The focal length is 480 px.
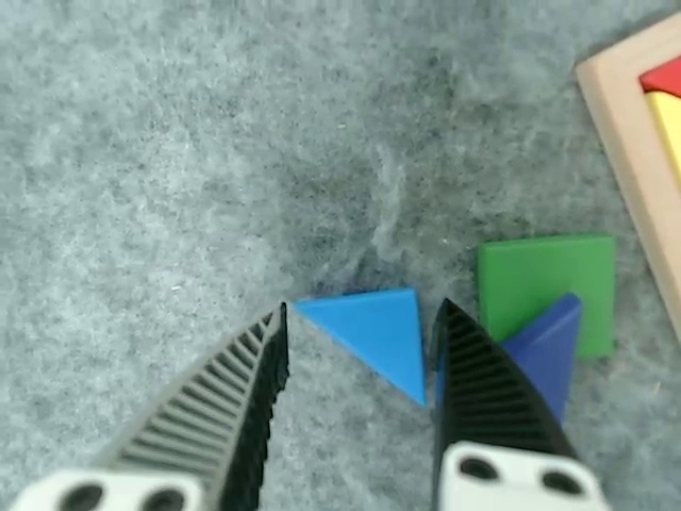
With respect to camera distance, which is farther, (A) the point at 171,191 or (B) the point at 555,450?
(A) the point at 171,191

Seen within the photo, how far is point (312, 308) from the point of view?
0.417 feet

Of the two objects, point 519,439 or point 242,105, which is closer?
point 519,439

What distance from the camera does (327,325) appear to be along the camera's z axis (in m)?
0.128

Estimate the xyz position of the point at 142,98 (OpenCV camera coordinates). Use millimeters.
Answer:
(-49, -40, 127)

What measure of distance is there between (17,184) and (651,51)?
167 mm

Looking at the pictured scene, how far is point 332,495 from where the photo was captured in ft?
0.486

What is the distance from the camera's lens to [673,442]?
147 mm

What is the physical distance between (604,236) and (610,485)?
0.258ft

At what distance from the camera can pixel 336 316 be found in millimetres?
127

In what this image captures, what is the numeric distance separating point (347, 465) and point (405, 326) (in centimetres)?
5.1

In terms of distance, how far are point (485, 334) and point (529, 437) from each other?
31 mm

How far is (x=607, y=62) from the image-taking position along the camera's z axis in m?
0.122

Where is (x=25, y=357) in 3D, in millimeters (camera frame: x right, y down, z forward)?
(-86, 30, 137)

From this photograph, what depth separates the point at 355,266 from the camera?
0.135 m

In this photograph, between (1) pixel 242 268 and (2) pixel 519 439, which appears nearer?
(2) pixel 519 439

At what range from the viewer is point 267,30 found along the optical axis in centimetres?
12.5

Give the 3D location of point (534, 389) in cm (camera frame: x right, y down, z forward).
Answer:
(3.9, 2.6, 9.2)

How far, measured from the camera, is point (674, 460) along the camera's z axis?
0.485ft

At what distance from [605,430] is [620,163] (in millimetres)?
79

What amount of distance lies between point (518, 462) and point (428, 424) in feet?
0.243
